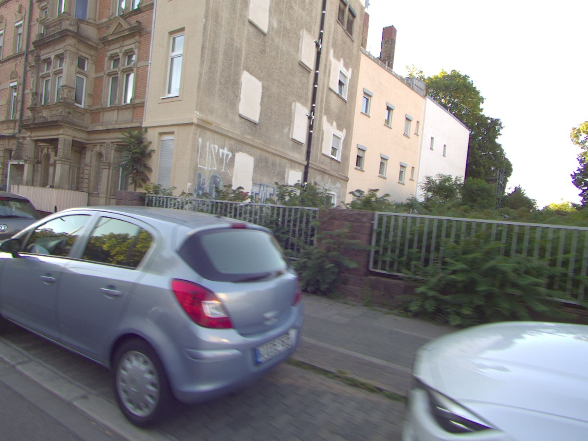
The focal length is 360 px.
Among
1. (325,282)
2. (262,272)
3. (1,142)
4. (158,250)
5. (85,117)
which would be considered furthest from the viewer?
(1,142)

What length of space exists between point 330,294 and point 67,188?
14110 millimetres

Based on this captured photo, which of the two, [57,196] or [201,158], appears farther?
[57,196]

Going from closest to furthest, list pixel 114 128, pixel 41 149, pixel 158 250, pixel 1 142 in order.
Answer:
pixel 158 250, pixel 114 128, pixel 41 149, pixel 1 142

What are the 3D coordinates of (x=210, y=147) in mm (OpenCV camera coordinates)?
(-3101, -2595, 13413)

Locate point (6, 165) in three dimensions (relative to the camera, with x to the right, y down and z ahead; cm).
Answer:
(-1755, -324, 2142)

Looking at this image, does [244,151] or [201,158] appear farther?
[244,151]

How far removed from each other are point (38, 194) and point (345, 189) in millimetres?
16938

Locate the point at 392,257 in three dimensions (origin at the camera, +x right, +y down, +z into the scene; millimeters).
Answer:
(1749, 641, 6551)

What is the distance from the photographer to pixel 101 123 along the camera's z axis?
15.8m

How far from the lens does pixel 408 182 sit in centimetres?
3052

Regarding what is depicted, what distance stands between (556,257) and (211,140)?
1100 centimetres

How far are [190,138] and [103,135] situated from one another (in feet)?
18.9

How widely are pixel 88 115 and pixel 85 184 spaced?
121 inches

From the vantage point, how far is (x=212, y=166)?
44.6ft

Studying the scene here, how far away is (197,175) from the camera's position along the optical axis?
42.6 feet

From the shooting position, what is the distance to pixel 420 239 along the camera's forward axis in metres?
6.71

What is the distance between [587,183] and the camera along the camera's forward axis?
41.3 m

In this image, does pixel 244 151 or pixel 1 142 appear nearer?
pixel 244 151

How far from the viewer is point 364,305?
21.3 feet

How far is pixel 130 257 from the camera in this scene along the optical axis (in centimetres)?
272

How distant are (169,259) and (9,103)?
85.1 ft

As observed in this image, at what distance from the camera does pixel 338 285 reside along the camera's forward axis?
6879 millimetres
